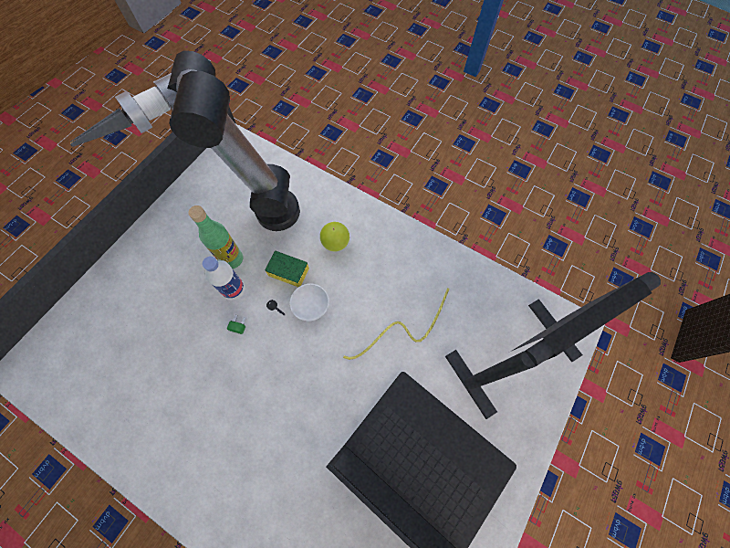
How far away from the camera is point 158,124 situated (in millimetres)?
2153

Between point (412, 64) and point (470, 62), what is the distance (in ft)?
1.12

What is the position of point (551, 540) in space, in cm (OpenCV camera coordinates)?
(69.7, 99.4, 143.0)

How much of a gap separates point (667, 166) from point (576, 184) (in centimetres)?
53.7

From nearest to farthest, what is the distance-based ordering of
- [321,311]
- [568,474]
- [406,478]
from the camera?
[406,478], [321,311], [568,474]

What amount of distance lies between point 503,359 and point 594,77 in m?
2.26

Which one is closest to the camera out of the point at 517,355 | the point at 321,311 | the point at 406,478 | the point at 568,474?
the point at 517,355

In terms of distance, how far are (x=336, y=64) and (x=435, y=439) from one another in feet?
7.40

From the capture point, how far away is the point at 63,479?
149.0 centimetres

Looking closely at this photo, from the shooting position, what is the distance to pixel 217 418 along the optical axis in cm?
84.7

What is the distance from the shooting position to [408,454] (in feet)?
2.67

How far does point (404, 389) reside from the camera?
2.830 ft

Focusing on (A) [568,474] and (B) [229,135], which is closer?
(B) [229,135]

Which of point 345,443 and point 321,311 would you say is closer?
point 345,443

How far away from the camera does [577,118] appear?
219.9 centimetres

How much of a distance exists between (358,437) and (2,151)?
8.298 feet

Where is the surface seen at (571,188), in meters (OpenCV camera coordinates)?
(1.089, -0.450, 2.018)

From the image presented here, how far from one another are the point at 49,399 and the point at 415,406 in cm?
81.9

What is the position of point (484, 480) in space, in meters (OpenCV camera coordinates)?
(0.247, 0.429, 0.796)

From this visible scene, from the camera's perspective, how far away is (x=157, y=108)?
0.83m

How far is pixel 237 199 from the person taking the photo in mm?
1059

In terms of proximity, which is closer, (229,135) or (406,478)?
(229,135)

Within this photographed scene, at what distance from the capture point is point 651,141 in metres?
2.14
